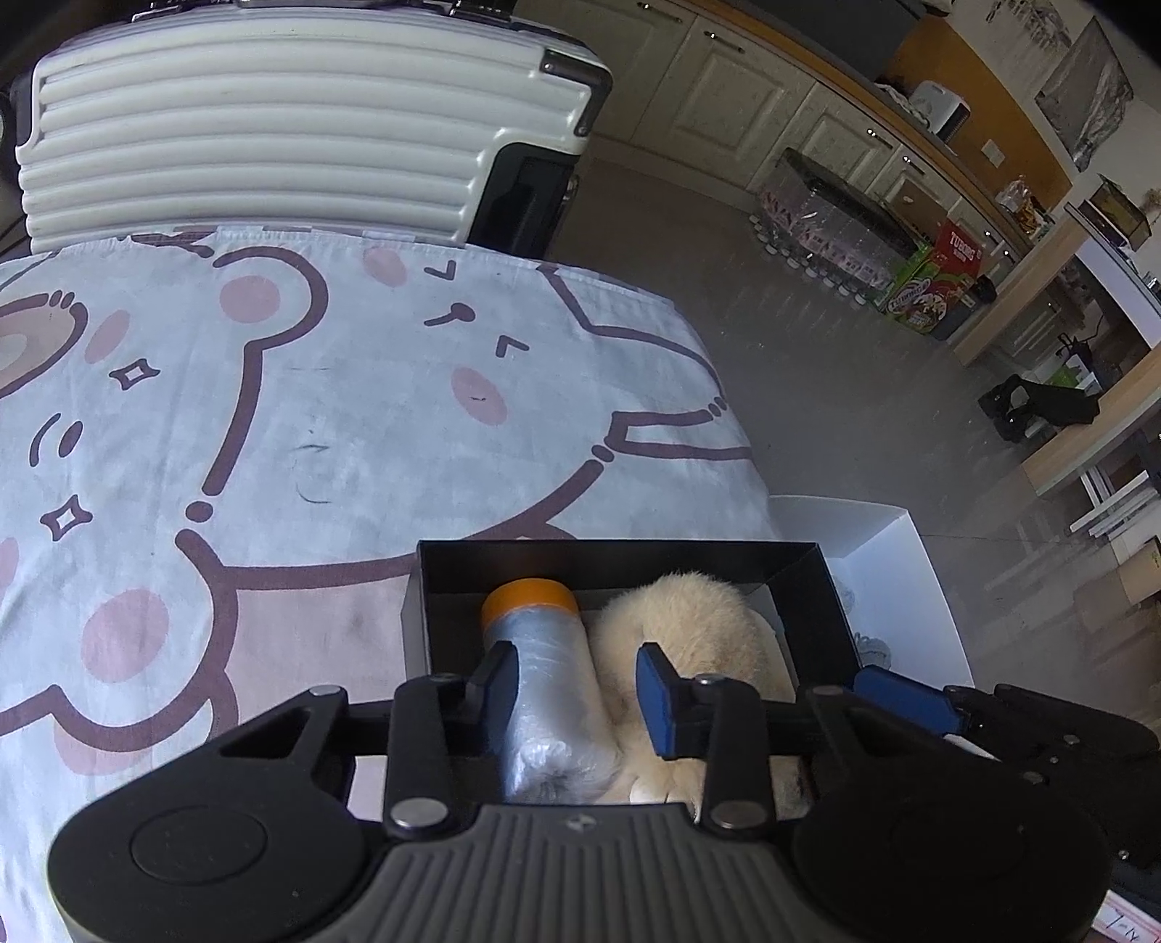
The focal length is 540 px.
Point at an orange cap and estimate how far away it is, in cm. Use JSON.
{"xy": [517, 594], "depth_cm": 21.9}
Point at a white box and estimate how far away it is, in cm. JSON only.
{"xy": [872, 548], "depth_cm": 60.3}
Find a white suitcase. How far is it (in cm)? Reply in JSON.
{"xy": [425, 122], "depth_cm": 29.5}
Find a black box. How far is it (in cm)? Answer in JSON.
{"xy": [784, 581], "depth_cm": 28.6}
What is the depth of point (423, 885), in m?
0.05
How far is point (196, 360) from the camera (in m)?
0.26
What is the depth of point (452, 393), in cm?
31.6
